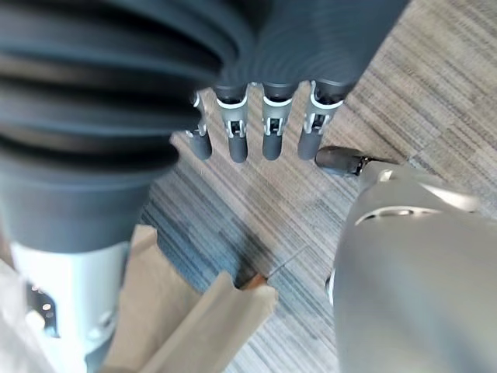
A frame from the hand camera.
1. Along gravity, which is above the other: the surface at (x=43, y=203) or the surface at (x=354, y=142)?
It's the surface at (x=43, y=203).
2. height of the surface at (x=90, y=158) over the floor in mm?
Its height is 643 mm.
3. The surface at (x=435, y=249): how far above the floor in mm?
Its height is 503 mm.
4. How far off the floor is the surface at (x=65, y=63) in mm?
It's 652 mm up.
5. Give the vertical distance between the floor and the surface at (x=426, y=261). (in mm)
It's 511 mm up.
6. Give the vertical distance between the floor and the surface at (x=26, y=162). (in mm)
Its height is 651 mm.
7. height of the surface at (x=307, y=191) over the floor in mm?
It's 0 mm up.
